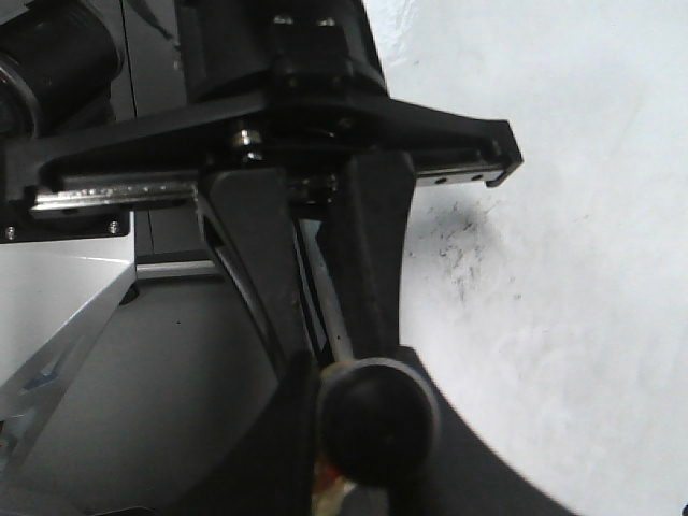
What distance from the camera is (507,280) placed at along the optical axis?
24.2 centimetres

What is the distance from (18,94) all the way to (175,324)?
3.586 feet

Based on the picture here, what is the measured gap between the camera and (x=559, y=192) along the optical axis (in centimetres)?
24.4

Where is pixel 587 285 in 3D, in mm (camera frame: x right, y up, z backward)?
(99, -16, -220)

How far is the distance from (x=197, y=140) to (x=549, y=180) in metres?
0.169

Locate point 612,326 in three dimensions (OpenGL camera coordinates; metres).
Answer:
(0.104, -0.031, -0.208)

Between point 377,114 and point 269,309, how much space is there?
0.221 feet

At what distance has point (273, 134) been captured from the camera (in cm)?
15.7

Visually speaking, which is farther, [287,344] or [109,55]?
[109,55]

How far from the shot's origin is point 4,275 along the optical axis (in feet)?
1.334

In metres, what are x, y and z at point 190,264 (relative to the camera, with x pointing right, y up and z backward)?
(-0.413, -0.048, -1.384)

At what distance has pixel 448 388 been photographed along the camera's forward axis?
23.9 cm

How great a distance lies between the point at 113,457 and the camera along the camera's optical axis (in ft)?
3.662

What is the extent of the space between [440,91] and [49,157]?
0.770ft

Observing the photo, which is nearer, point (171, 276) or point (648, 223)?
point (648, 223)

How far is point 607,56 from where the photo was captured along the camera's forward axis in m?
0.258

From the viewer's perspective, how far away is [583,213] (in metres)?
0.233

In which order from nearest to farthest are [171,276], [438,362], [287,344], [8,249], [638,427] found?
[287,344]
[638,427]
[438,362]
[8,249]
[171,276]

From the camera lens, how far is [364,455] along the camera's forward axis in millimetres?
77

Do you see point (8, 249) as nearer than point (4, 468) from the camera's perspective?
Yes

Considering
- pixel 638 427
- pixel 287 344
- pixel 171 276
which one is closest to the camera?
pixel 287 344

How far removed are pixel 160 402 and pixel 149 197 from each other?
116.5 cm
